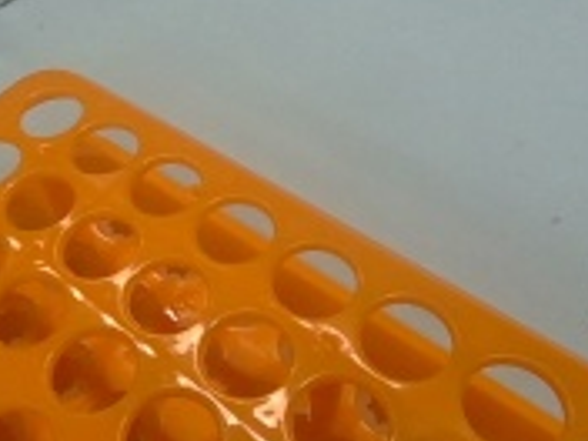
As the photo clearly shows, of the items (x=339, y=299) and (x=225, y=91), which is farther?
(x=225, y=91)

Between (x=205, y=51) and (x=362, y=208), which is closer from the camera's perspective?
(x=362, y=208)

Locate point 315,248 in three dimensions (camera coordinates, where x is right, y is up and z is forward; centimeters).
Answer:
(0.4, -0.6, 16.4)

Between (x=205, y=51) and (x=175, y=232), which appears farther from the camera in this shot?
(x=205, y=51)

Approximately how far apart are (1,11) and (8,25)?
0.037 ft

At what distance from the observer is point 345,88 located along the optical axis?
0.27 meters

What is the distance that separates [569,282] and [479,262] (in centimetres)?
2.4

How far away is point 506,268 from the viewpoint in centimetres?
21.8

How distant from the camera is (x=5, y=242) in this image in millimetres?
166

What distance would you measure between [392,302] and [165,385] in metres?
0.05

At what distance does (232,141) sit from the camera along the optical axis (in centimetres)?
25.2

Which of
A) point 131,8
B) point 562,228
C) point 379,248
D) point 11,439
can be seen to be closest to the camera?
point 11,439

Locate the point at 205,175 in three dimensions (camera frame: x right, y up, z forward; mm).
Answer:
(-22, 11, 178)

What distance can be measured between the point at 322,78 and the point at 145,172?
0.11m

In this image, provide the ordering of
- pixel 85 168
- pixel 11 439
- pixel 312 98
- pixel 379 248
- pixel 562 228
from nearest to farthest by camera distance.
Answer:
pixel 11 439 → pixel 379 248 → pixel 85 168 → pixel 562 228 → pixel 312 98

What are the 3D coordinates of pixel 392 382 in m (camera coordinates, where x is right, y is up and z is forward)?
(0.018, -0.031, 0.144)

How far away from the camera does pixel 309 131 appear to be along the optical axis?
25.4 centimetres

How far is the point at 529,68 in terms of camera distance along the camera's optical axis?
27.1 centimetres

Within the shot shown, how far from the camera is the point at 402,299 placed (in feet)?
0.51

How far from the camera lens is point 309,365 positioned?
14.6cm

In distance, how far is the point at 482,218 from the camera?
0.23 metres

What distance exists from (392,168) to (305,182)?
2.9 cm

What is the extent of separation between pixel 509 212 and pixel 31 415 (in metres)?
0.15
